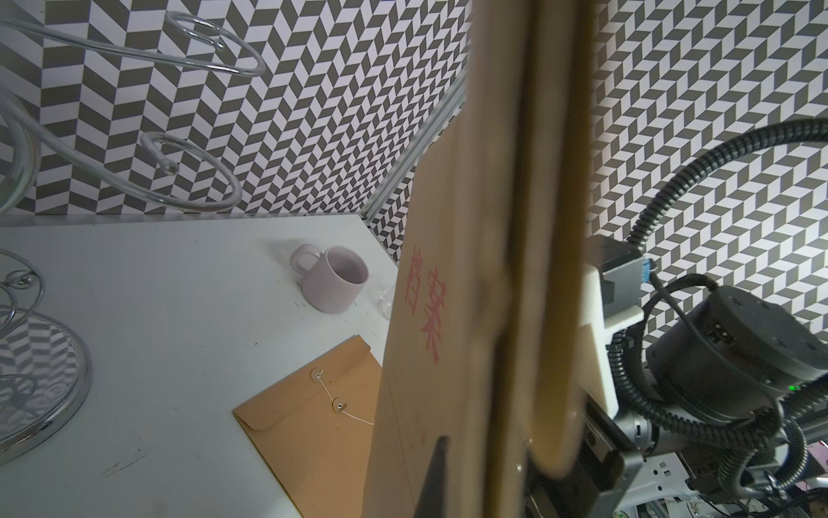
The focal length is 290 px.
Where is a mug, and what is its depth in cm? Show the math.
Position in the image: (334, 279)
Edge pixels: (294, 252), (357, 295)
Size in the image = sqrt((357 - 294)^2 + (295 - 252)^2) = 76 px
True size: about 14.9 cm
Depth = focal length * true size / size in the image = 290 * 14.9 / 76 = 56.9 cm
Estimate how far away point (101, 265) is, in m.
0.37
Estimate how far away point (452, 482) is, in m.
0.07
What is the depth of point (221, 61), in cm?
36.0
